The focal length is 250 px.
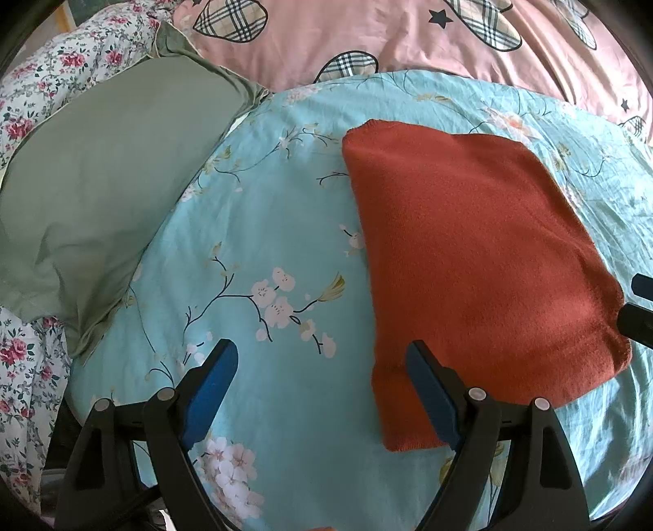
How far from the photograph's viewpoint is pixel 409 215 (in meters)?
0.176

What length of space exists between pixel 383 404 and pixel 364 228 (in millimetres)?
131

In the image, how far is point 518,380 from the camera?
0.109 meters

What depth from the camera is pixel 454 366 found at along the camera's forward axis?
0.124 meters

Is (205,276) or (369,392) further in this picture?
(205,276)

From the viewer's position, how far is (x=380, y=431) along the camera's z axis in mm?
138

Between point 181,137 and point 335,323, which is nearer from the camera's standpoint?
point 335,323

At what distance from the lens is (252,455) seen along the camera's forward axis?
0.471 ft

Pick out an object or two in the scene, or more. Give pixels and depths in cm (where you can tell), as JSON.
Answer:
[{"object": "white floral quilt", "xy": [24, 360]}, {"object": "rust-red knit garment", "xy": [473, 253], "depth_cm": 15.0}, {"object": "turquoise floral cloth", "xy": [261, 228], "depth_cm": 26.7}, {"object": "green pillow", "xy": [102, 184]}]

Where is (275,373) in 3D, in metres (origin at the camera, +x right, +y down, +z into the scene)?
(-0.035, 0.075, 0.178)

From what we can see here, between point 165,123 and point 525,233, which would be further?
point 165,123

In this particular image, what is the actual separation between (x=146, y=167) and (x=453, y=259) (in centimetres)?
38.5

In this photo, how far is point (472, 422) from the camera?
0.058 meters

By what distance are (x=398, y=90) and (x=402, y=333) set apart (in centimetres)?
43.1

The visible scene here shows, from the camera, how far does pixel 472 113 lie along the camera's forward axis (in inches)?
11.42

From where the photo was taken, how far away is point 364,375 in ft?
0.537

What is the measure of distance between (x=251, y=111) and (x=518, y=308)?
542 millimetres

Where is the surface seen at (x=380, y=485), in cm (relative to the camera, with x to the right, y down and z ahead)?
(3.8, 13.6, 11.6)
